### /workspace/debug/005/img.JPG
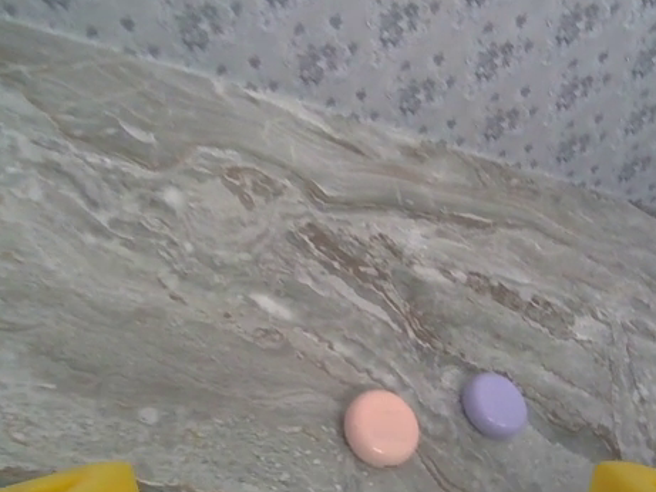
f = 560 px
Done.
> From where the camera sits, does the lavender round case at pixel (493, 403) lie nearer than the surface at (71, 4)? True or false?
True
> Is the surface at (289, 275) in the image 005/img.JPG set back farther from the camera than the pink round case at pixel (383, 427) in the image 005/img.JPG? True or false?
True
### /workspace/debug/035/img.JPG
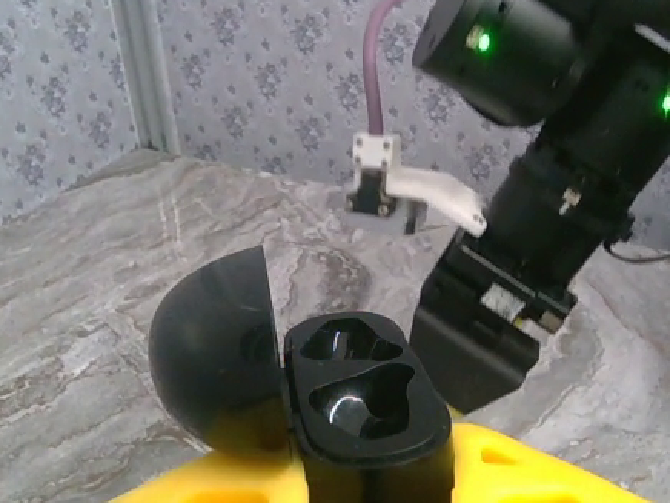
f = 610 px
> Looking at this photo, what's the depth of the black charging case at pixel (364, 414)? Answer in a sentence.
The camera is separated from the black charging case at pixel (364, 414) by 0.087 m.
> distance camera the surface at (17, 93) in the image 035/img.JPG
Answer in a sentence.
The camera is separated from the surface at (17, 93) in the image 035/img.JPG by 0.694 m.
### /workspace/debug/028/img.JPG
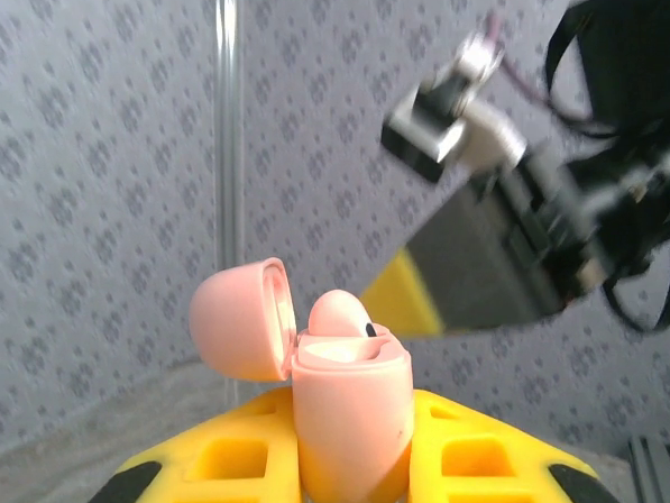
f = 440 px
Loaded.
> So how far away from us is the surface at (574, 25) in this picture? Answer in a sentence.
The range from the camera to the surface at (574, 25) is 0.197 m.
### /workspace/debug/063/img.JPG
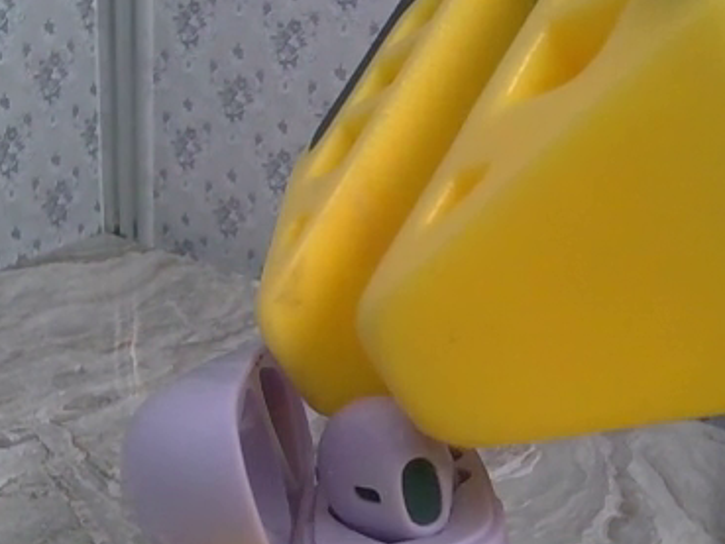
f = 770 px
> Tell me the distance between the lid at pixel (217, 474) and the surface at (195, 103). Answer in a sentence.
The distance of the lid at pixel (217, 474) from the surface at (195, 103) is about 0.826 m.
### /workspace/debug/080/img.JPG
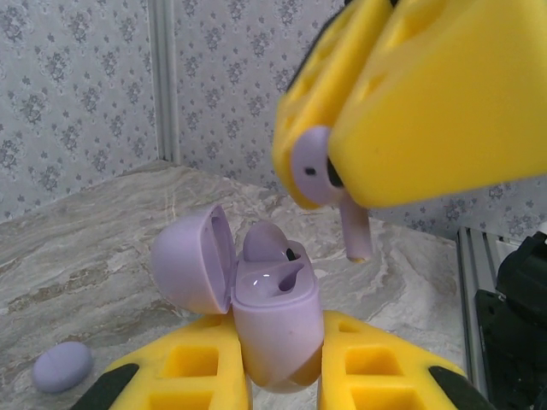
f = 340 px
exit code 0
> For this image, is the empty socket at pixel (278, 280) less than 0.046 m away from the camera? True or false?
False
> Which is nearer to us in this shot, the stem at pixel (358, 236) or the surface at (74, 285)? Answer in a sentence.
Of the stem at pixel (358, 236) and the surface at (74, 285), the camera is closer to the stem at pixel (358, 236).
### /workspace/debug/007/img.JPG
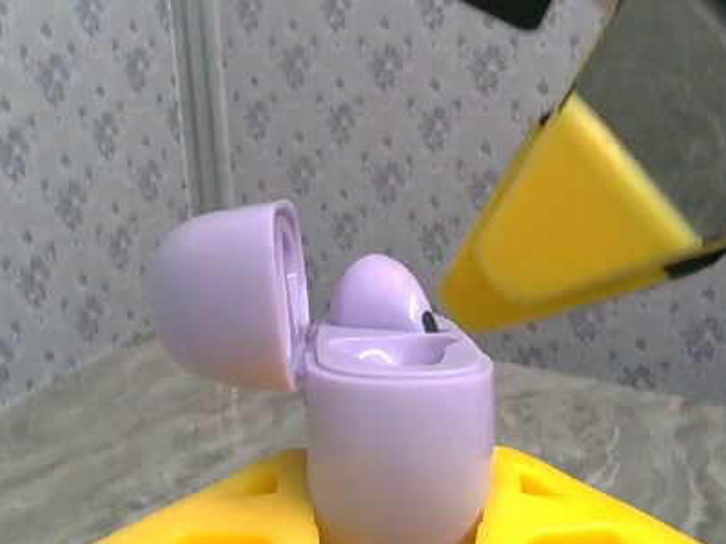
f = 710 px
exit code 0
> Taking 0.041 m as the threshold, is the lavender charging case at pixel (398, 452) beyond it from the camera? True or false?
True
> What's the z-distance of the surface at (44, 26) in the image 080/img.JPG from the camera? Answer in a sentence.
From where the picture was taken, the surface at (44, 26) in the image 080/img.JPG is about 0.558 m away.
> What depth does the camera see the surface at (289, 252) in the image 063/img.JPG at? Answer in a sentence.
The estimated depth of the surface at (289, 252) in the image 063/img.JPG from the camera is 0.084 m.
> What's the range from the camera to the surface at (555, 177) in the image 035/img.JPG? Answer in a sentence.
Along the camera's viewing axis, the surface at (555, 177) in the image 035/img.JPG is 0.267 m out.
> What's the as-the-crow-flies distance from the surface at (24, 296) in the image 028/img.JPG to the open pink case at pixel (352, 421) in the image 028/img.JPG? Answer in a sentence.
Measured in 3D, the distance from the surface at (24, 296) in the image 028/img.JPG to the open pink case at pixel (352, 421) in the image 028/img.JPG is 0.655 m.
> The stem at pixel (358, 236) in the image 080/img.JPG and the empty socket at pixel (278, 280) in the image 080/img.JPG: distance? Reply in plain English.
Straight-line distance, the stem at pixel (358, 236) in the image 080/img.JPG to the empty socket at pixel (278, 280) in the image 080/img.JPG: 0.021 m.
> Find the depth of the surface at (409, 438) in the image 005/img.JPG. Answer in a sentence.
Looking through the camera, the surface at (409, 438) in the image 005/img.JPG is about 0.338 m away.
